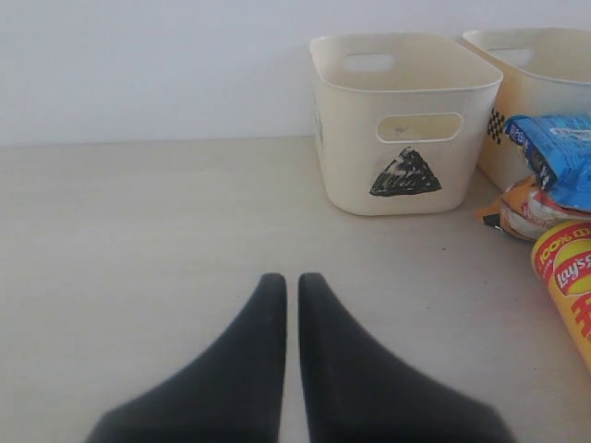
Quick one: the orange packet at (526, 208) nearer the lens than the yellow tube at (568, 285)? Nope
Which has more distance from the camera: pixel (528, 155) or the bare table at (138, 231)? The bare table at (138, 231)
What distance separates pixel (464, 100) from the camera in mm? 407 mm
I'm wondering how far the orange packet at (526, 208) is from the yellow tube at (568, 285). In mm, please. 81 mm
Which sits further from the lens, pixel (513, 157) or pixel (521, 143)? Pixel (513, 157)
